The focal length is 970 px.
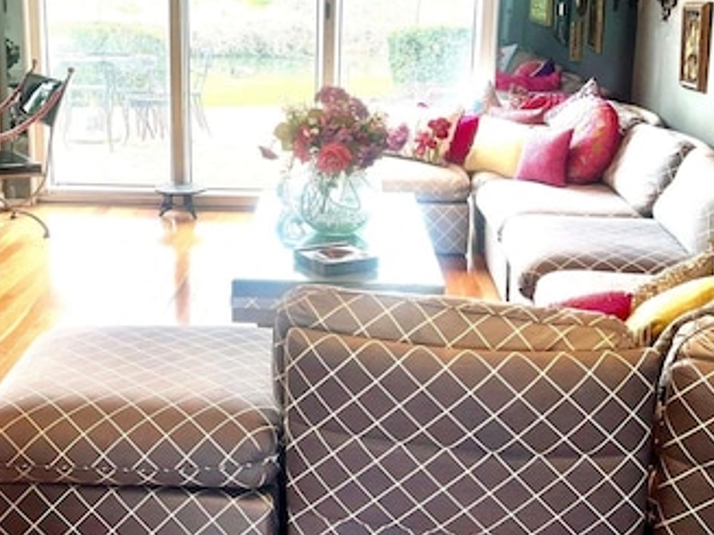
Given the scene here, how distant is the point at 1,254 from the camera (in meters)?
5.26

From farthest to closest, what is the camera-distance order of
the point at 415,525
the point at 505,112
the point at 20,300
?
the point at 505,112, the point at 20,300, the point at 415,525

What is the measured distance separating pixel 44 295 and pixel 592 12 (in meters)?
3.54

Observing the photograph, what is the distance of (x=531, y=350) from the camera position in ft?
7.04

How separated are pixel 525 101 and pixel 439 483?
13.1ft

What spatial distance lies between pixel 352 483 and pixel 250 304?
1272 mm

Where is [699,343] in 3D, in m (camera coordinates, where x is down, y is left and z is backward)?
(0.15, -0.70, -2.14)

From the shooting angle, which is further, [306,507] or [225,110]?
[225,110]

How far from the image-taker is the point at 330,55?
6.20m

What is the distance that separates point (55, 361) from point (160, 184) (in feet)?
12.8

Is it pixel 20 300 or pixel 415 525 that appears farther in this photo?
pixel 20 300

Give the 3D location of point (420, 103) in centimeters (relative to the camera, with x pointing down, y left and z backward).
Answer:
(-103, -39, -614)

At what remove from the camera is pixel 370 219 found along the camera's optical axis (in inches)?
155

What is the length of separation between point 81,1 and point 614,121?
342cm

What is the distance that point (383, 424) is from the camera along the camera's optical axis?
7.17 feet

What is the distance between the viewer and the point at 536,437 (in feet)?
7.13

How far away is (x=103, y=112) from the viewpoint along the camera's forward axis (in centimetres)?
636

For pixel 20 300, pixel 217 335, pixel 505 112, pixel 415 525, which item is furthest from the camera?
pixel 505 112

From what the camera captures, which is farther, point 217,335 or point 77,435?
point 217,335

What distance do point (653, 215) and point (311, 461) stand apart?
9.24ft

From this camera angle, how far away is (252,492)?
2394 mm

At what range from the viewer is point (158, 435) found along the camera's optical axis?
2308 mm

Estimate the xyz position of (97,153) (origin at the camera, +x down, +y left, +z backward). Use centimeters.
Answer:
(-77, 177, -646)
